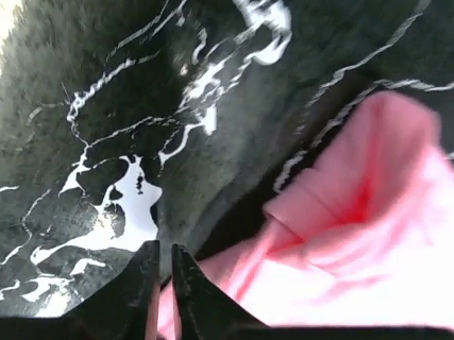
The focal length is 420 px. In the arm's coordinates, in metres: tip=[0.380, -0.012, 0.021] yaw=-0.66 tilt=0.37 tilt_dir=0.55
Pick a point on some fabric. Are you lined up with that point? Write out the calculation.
Fabric: pixel (375, 239)
Going straight down, the gripper lands at: (161, 238)
Error right in the picture ≈ 0.065 m
Error up in the picture ≈ 0.016 m
Picture right, in the arm's axes = (cos(yaw), sin(yaw)) = (cos(-0.66), sin(-0.66)) = (0.790, -0.613)
Picture up, in the arm's axes = (-sin(yaw), cos(yaw)) = (0.613, 0.790)
Move = error right * picture right + error up * picture up = 0.065 * (0.790, -0.613) + 0.016 * (0.613, 0.790) = (0.061, -0.027) m
New position = tip + move = (0.380, -0.012) + (0.061, -0.027) = (0.441, -0.039) m
Length of the move = sqrt(0.061^2 + (-0.027)^2) = 0.067 m
Lined up (within 0.02 m)? 0.067 >= 0.02, so no
